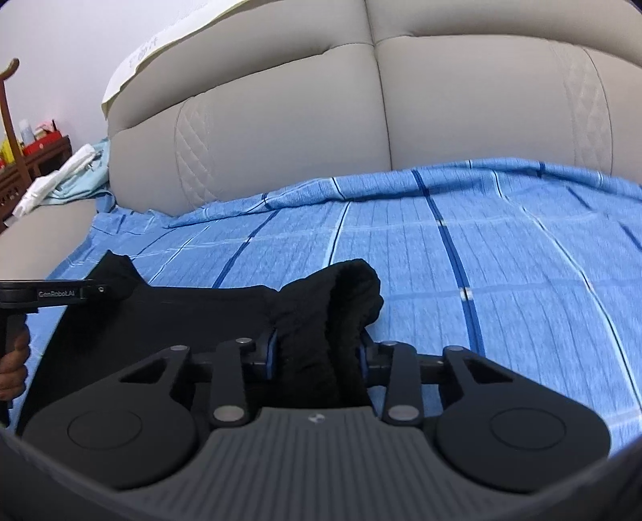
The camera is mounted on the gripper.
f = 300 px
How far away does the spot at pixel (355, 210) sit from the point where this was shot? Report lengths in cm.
34.7cm.
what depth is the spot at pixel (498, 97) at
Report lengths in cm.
31.1cm.
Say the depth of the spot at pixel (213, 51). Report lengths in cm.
43.0cm.
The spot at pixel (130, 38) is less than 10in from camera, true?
No.
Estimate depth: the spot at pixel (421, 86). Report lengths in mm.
357mm.
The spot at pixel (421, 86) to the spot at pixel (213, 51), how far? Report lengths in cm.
37.3cm.
